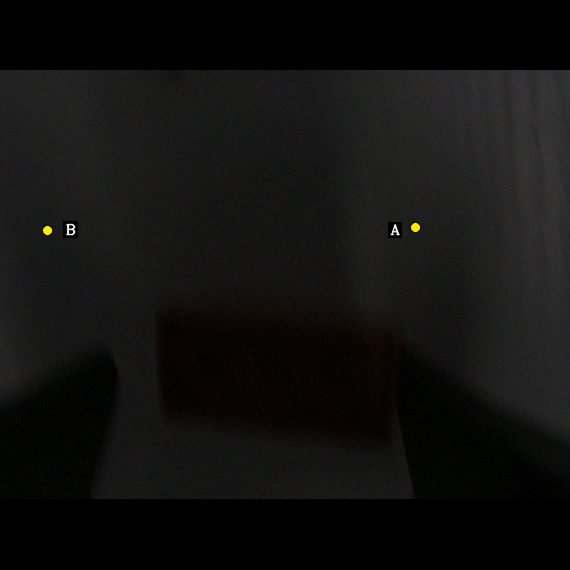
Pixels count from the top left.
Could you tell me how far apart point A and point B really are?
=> About 4.0 in apart.
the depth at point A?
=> 5.4 in or so.
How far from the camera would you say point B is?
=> 6.2 in or so.
